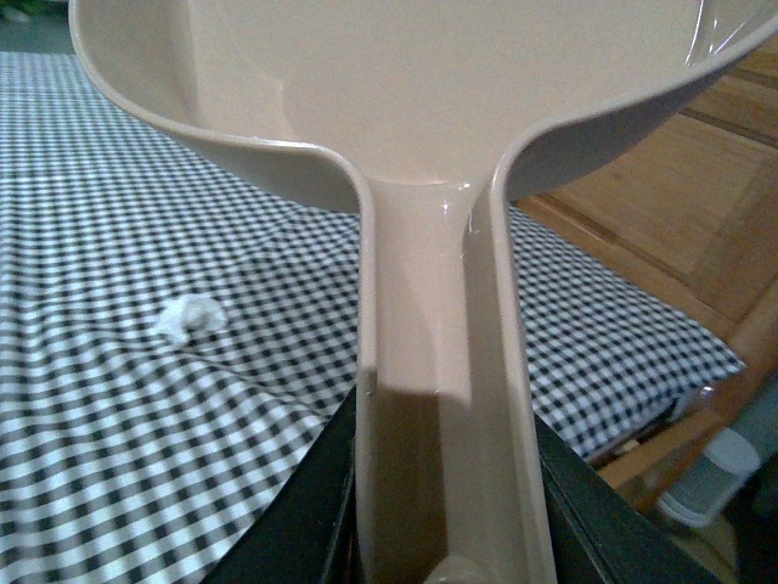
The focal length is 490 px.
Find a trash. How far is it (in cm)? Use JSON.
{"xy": [190, 315], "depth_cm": 48.6}
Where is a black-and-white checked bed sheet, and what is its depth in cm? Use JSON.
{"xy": [110, 219], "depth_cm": 62.2}
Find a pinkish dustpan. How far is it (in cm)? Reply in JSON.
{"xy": [439, 110], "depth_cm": 17.6}
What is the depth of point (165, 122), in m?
0.11
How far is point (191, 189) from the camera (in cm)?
72.1
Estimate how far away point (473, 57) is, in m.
0.18
